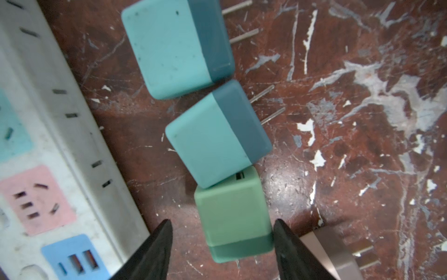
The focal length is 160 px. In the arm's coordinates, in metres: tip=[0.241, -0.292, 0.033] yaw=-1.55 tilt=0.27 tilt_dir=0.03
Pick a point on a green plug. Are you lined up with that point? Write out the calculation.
Green plug: at (232, 213)
Spot straight below the gripper: (222, 227)
Gap right in the image: about 0.005 m
Gap up in the image: about 0.011 m
Image right, in the arm's axes = (cos(yaw), sin(yaw)) = (cos(-1.55), sin(-1.55)) = (0.021, -1.000)
Image up, in the arm's axes = (-sin(yaw), cos(yaw)) = (1.000, 0.021)
Move = gap right * image right + gap up * image up = 0.005 * (0.021, -1.000) + 0.011 * (1.000, 0.021) = (0.011, -0.005) m
New position = tip + move = (0.241, -0.292) + (0.011, -0.005) = (0.252, -0.297) m
Length of the move = sqrt(0.011^2 + (-0.005)^2) = 0.012 m
Lined up (within 0.02 m)? 0.012 < 0.02, so yes
